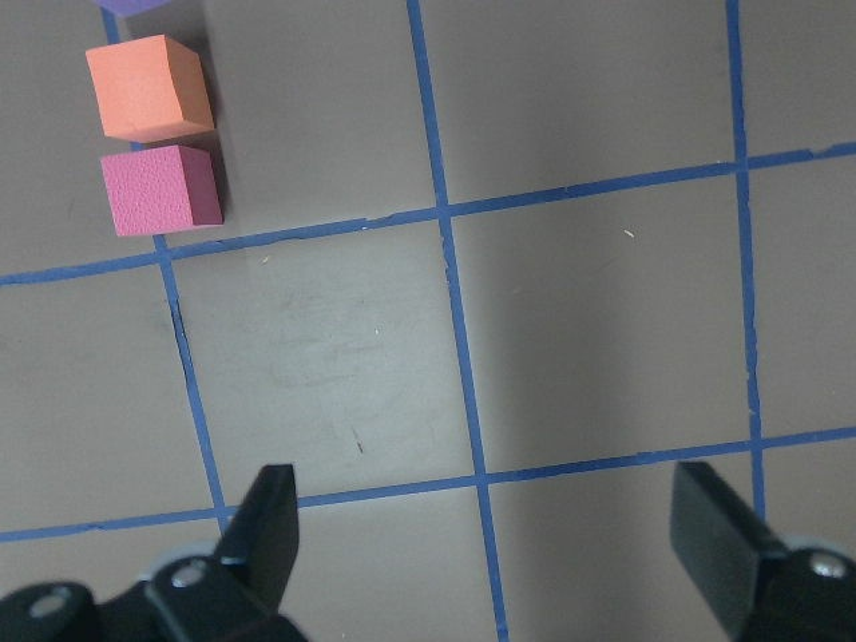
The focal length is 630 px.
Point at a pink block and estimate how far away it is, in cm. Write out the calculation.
Pixel: (161, 190)
Opposite edges: (109, 199), (215, 182)
Span in the image = √((215 − 109)² + (199 − 182)²) = 107 px
Actual span ≈ 7.9 cm
Distance from the camera = focal length × actual span / span in the image = 630 × 7.9 / 107 = 46.5 cm
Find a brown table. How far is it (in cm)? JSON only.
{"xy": [602, 335], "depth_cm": 52.8}
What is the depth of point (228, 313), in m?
0.54
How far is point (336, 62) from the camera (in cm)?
49.3
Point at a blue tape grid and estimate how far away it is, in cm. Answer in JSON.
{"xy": [454, 266], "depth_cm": 52.1}
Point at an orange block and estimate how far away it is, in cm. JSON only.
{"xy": [149, 88], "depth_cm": 45.1}
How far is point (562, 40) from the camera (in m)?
0.48
